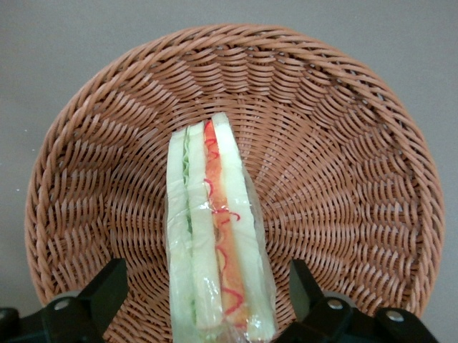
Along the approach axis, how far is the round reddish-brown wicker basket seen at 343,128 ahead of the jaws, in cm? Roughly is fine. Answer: The remaining forward travel before the fingers are even with the round reddish-brown wicker basket seen at 343,128 is 6 centimetres.
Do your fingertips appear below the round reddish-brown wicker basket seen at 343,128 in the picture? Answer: Yes.
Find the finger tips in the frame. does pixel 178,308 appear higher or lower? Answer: In the frame, pixel 178,308 appears lower than the finger tips.
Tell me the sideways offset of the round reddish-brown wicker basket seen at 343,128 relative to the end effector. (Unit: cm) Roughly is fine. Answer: The lateral move that lines the hand up with the round reddish-brown wicker basket seen at 343,128 is 10 centimetres right.
